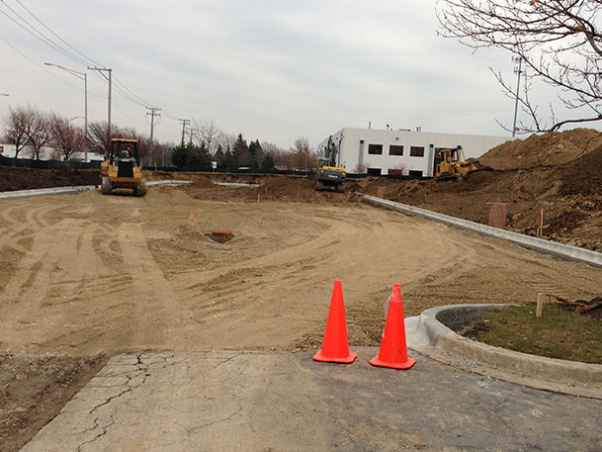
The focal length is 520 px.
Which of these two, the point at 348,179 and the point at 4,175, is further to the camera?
the point at 348,179

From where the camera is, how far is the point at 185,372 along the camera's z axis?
16.9 ft

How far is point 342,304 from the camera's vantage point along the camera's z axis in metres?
5.69

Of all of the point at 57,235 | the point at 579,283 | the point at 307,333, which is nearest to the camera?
the point at 307,333

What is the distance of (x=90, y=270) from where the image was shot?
10.4m

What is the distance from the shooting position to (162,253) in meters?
12.6

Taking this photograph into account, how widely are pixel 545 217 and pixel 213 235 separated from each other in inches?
517

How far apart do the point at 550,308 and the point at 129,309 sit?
5.98 meters

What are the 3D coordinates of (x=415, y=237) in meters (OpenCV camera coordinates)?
(3.71, 0.38, 16.69)

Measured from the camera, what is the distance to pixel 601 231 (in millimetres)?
16044

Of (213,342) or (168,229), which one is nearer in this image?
(213,342)

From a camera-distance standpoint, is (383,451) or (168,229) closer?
(383,451)

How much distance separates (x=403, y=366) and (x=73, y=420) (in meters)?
3.01

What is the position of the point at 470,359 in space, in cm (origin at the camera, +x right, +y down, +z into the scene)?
(180, 142, 546)

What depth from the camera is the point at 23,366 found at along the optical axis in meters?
5.42

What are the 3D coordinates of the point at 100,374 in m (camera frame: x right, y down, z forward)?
(-1.91, 1.42, 5.11)

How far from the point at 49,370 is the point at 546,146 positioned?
36.5 metres

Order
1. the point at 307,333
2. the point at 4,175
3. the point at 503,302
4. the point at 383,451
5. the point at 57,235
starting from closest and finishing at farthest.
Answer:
the point at 383,451
the point at 307,333
the point at 503,302
the point at 57,235
the point at 4,175

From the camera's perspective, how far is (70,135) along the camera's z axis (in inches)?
2513

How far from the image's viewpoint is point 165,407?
14.0ft

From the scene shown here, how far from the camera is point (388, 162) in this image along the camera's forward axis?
77250mm

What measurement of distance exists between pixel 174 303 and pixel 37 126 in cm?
5950

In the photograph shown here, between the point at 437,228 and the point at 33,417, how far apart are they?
1682 cm
